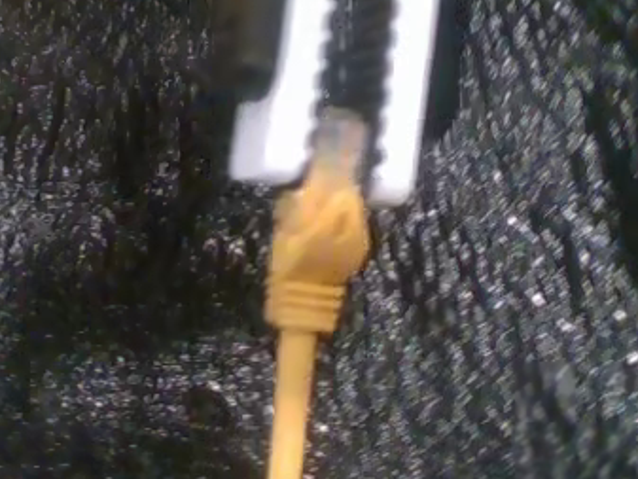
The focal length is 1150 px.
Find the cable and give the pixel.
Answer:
(319, 250)

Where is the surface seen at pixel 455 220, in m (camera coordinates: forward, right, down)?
(0.473, 0.055, -0.008)

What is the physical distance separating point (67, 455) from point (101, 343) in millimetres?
44

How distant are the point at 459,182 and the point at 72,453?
0.19 m

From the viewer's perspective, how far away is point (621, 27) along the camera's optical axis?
1.656 ft

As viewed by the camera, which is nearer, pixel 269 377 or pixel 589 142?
pixel 269 377

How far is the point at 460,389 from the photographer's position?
0.46 m

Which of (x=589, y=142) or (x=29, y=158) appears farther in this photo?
(x=589, y=142)

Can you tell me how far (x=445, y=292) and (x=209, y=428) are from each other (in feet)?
0.36

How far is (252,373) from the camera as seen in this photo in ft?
1.45

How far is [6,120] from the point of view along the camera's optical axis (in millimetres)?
444

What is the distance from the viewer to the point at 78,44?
0.46 m

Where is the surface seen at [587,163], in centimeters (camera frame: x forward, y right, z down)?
(48.7, 11.0, -3.1)

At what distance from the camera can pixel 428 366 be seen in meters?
0.46

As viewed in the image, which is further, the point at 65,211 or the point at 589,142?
the point at 589,142

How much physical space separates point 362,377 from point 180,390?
7.1 centimetres

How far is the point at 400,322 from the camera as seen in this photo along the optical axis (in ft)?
1.50

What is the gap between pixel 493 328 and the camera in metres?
0.47
